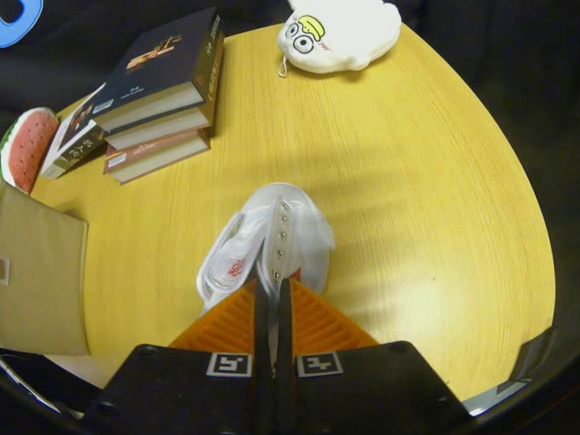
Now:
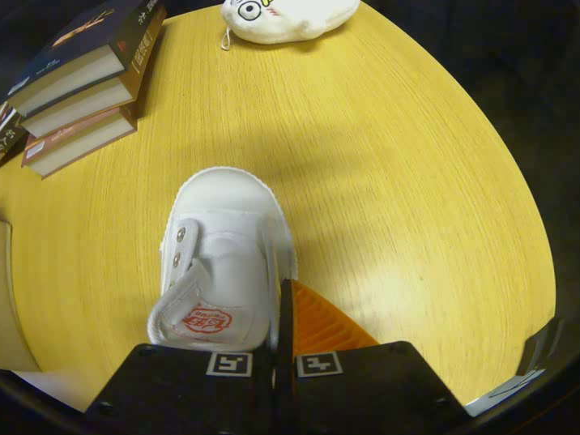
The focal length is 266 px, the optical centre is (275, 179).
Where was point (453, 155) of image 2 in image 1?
[472, 178]
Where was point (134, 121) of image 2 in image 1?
[207, 141]
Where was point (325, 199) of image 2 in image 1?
[363, 213]
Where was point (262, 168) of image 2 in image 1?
[315, 185]
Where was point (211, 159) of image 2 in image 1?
[275, 176]
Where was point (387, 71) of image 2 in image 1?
[423, 100]
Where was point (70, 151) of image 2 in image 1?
[150, 164]
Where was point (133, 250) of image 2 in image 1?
[208, 247]
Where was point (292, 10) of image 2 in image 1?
[340, 46]
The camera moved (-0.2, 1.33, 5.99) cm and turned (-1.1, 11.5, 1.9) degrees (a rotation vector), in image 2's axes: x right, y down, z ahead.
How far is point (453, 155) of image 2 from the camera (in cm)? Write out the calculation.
In image 1: (472, 178)
Lens distortion: too large to triangulate
Depth ~ 20.3 cm
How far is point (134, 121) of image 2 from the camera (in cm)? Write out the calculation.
In image 1: (207, 141)
Lens distortion: too large to triangulate
Depth ~ 26.8 cm
